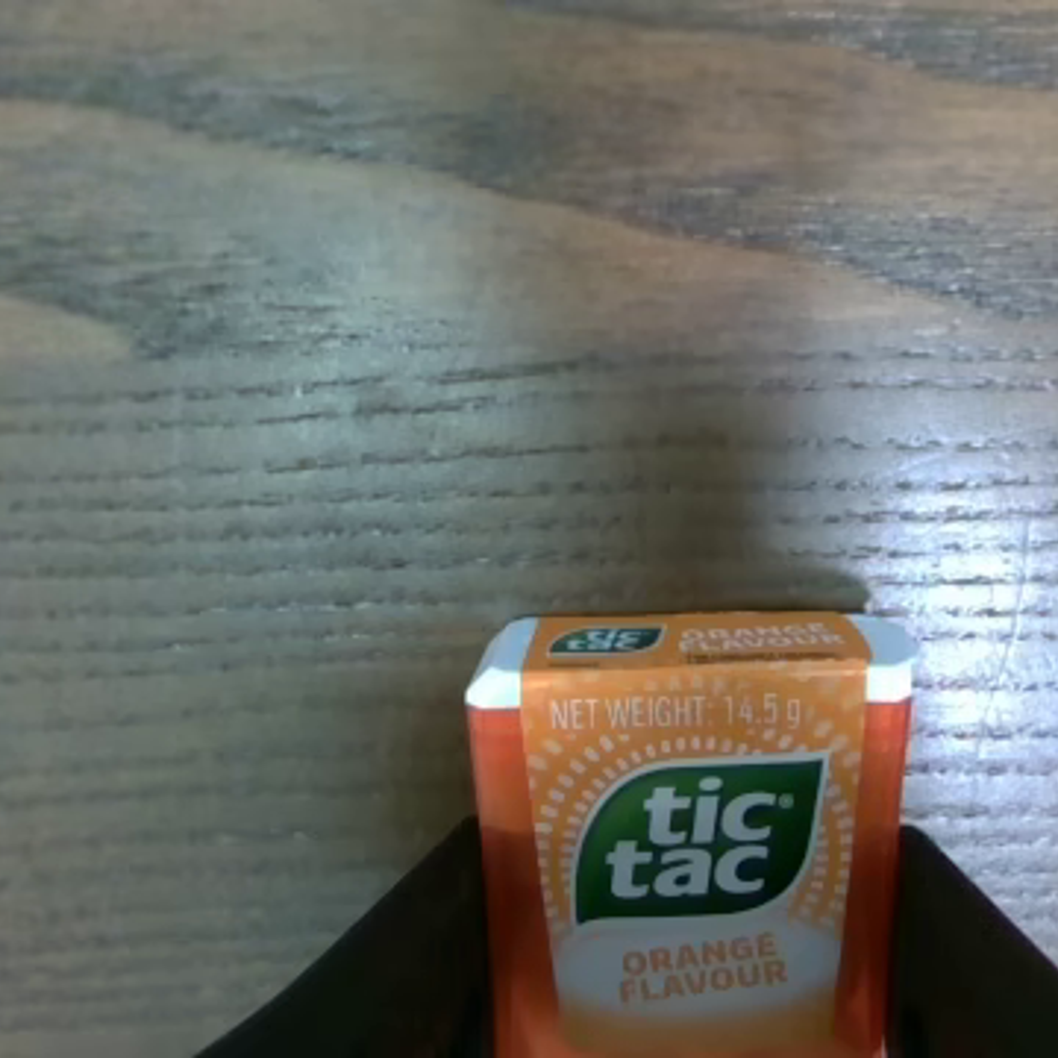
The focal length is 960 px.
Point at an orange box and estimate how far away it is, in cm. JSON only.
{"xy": [689, 736], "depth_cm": 7.8}
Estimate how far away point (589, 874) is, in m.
0.08
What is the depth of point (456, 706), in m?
0.09
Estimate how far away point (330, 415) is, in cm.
8.8
